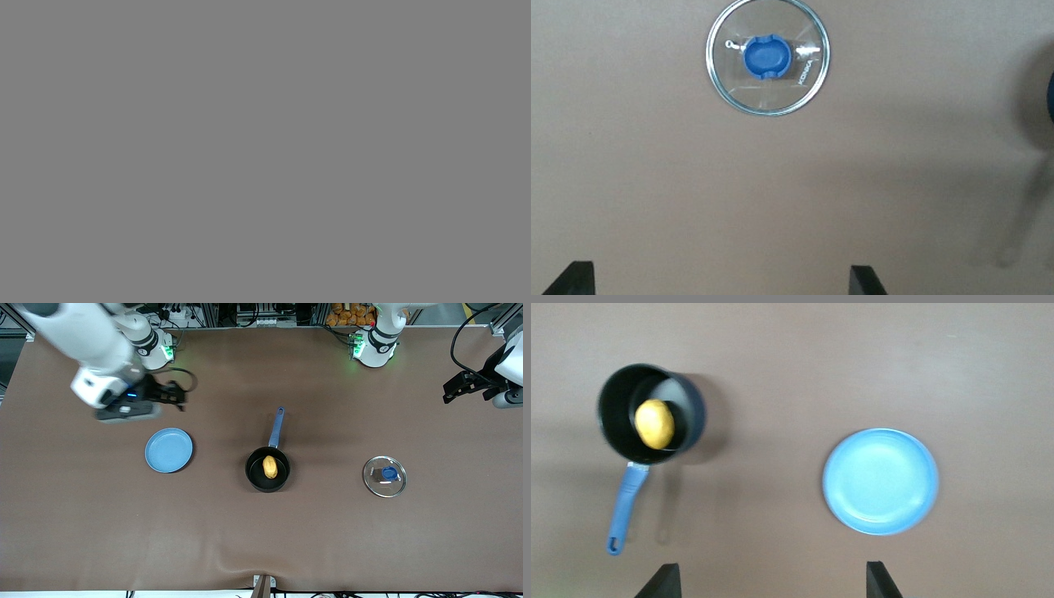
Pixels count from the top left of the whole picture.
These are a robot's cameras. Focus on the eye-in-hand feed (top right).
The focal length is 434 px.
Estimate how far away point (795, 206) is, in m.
0.65
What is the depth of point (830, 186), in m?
0.64
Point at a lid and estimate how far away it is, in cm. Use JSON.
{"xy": [769, 55], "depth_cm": 55.7}
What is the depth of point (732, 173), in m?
0.65
